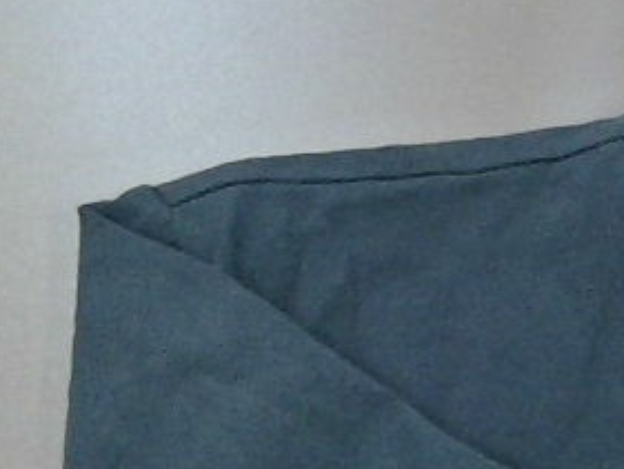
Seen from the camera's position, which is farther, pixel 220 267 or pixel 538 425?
pixel 220 267

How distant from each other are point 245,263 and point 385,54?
71mm

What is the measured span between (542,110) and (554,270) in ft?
0.15

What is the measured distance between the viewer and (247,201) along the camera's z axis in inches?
9.68

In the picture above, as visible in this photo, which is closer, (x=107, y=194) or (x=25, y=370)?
(x=25, y=370)

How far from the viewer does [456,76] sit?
0.27 meters

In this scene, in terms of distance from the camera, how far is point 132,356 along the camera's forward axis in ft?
0.74

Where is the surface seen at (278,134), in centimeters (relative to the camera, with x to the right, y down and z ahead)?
(-0.8, -2.4, 26.0)

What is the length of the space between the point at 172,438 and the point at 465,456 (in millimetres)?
60

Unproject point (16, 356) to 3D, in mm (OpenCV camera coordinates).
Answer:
(-63, 27, 230)

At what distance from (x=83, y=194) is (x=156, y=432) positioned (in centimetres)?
6.7

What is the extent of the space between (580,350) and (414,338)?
0.04 metres

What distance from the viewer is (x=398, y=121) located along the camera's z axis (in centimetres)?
26.0

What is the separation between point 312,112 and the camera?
0.26 meters

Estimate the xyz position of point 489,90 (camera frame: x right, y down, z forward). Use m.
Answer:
(0.045, -0.036, 0.263)

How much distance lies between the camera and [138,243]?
238mm

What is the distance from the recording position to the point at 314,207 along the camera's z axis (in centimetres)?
24.3

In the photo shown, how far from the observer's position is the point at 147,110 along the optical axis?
26.7 cm

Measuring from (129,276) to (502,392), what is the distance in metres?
0.09

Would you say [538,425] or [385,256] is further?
[385,256]

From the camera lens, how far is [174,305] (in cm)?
23.0
